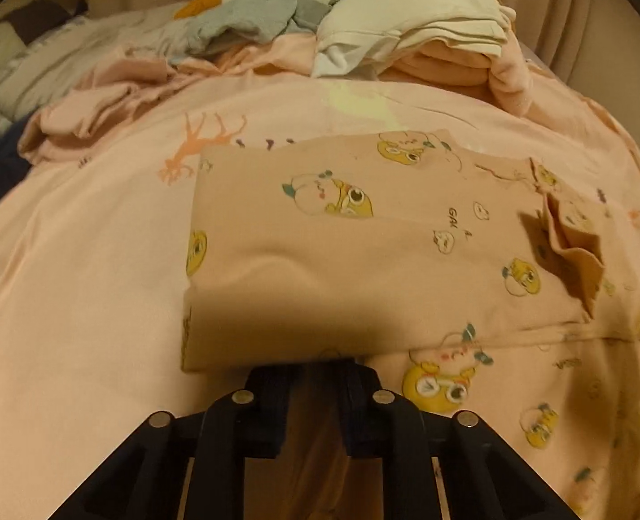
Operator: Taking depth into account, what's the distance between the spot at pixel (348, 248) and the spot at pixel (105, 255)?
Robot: Approx. 5.7in.
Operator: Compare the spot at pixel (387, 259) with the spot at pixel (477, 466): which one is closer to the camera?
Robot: The spot at pixel (477, 466).
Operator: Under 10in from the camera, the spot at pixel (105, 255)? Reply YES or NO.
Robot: YES.
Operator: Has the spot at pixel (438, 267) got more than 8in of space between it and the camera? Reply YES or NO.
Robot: NO.
